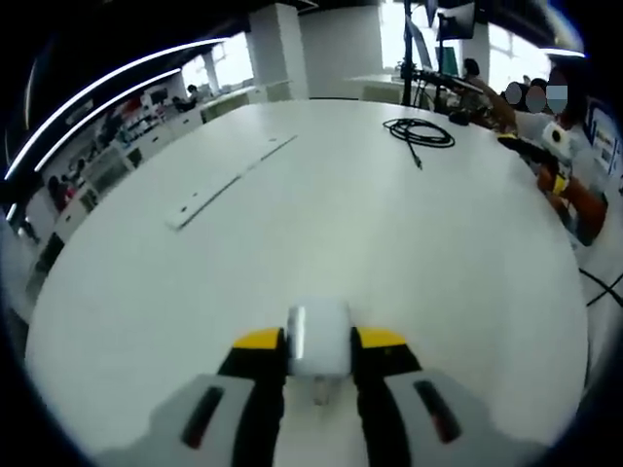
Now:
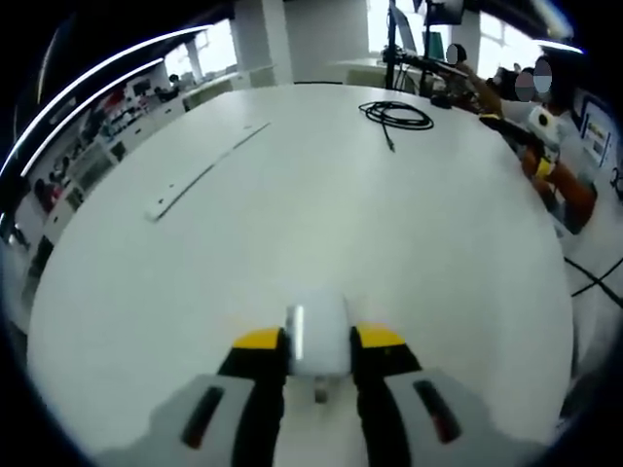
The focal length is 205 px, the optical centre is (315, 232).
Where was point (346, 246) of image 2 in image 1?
[378, 262]
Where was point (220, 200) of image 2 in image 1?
[247, 213]
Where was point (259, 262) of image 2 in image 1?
[291, 276]
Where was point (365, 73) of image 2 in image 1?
[381, 89]
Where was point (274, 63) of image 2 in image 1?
[290, 78]
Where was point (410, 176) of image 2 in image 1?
[435, 194]
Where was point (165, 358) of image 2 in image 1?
[186, 371]
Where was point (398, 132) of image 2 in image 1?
[423, 150]
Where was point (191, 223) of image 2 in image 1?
[216, 234]
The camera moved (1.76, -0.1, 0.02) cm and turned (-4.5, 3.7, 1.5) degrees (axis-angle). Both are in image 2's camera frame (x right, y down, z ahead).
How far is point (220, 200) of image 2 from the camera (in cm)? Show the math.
Match in image 1: (247, 213)
Lens distortion: too large to triangulate
Depth ≈ 22.7 cm
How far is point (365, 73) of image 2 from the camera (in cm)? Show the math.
Match in image 1: (381, 89)
Lens distortion: too large to triangulate
Depth ≈ 150.7 cm
